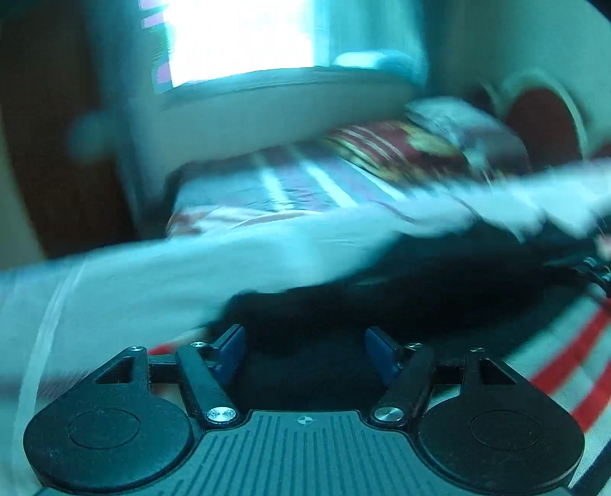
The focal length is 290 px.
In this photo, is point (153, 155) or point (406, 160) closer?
point (406, 160)

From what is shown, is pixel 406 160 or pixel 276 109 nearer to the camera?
pixel 406 160

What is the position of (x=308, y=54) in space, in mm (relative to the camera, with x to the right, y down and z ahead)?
(-1, -1299, 1399)

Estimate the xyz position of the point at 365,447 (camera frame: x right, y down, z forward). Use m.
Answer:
(0.013, 0.040, 0.053)

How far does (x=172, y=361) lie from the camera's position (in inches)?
3.59

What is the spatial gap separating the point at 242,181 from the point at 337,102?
89.3 centimetres

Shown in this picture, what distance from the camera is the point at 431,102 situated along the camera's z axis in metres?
1.476

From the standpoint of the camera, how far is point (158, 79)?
1.136 m

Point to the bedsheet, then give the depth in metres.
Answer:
(152, 274), 0.203 metres

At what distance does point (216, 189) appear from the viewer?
3.511 ft

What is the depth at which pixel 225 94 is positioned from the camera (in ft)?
4.335

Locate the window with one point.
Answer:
(236, 38)

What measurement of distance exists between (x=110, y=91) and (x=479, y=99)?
2.318 meters

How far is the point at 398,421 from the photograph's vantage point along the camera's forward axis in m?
0.062

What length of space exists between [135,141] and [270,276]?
1432 mm

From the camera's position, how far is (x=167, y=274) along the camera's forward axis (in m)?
0.202

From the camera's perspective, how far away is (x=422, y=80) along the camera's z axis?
5.056 feet

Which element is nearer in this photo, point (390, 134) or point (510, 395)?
point (510, 395)

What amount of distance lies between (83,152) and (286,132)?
1.232m
